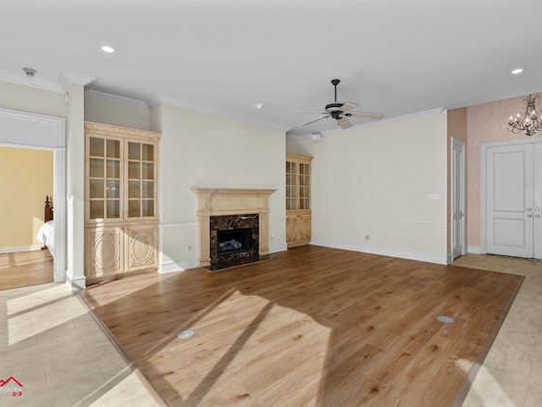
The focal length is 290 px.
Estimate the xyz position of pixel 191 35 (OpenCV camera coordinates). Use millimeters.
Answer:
(-845, -1785, 3094)

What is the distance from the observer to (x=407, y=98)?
4.94m

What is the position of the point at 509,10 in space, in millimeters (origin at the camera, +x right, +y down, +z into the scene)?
(2200, -1784, 2589)

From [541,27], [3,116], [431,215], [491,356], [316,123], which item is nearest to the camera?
[491,356]

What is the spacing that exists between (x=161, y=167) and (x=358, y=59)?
3.52 m

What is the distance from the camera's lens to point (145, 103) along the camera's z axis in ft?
17.4

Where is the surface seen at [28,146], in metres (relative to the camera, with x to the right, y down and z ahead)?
(-3.46, -0.81, 4.22)

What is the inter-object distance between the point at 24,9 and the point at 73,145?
6.09 ft

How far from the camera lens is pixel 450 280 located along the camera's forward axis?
4.42 metres

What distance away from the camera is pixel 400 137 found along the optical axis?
6093mm

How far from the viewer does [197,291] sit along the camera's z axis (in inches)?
158

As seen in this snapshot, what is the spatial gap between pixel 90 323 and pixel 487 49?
538cm

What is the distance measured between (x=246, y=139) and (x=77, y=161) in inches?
123

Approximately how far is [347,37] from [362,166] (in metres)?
4.04

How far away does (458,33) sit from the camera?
298 cm

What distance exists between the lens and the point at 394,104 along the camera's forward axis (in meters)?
5.24

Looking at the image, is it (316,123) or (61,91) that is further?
(316,123)

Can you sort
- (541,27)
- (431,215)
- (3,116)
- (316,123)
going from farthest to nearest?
(316,123)
(431,215)
(3,116)
(541,27)

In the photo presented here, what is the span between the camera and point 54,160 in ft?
14.5

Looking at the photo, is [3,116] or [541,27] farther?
[3,116]

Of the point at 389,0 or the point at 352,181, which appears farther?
the point at 352,181

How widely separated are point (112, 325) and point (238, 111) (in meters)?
4.25

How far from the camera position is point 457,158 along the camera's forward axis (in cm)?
600
